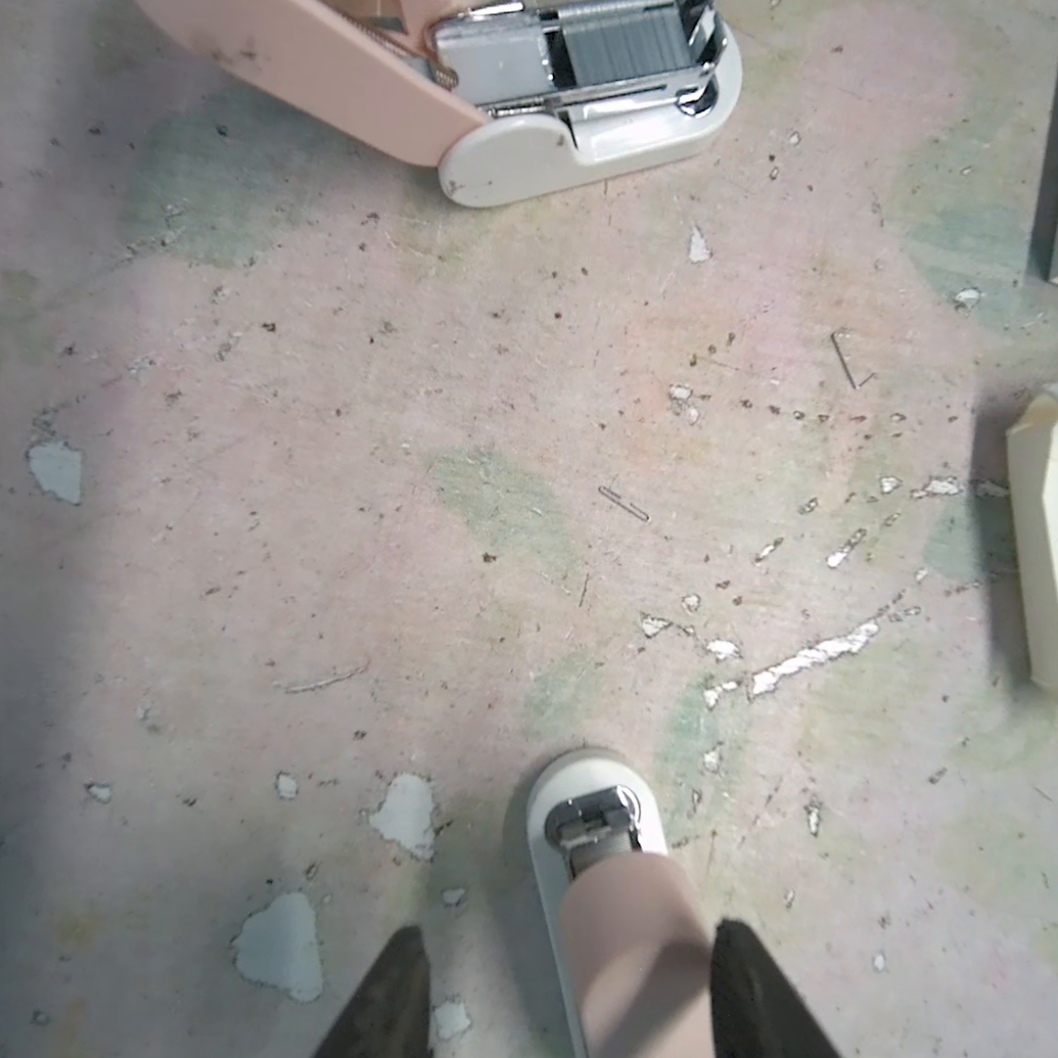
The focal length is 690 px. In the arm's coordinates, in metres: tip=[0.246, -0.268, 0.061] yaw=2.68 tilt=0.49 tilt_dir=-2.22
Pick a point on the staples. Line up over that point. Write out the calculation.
Staples: pixel (619, 47)
Spot straight below the gripper: (539, 824)
Gap right in the picture ~ 0.014 m
Gap up in the picture ~ 0.140 m
Picture right, in the arm's axes = (cos(yaw), sin(yaw)) = (cos(2.68), sin(2.68)) = (-0.895, 0.445)
Picture up, in the arm's axes = (-sin(yaw), cos(yaw)) = (-0.445, -0.895)
Move = gap right * picture right + gap up * picture up = 0.014 * (-0.895, 0.445) + 0.140 * (-0.445, -0.895) = (-0.075, -0.119) m
Goal = tip + move = (0.246, -0.268) + (-0.075, -0.119) = (0.171, -0.387) m
Distance to move = sqrt((-0.075)**2 + (-0.119)**2) = 0.141 m
Lined up before moving (within 0.02 m)? 0.141 >= 0.02, so no
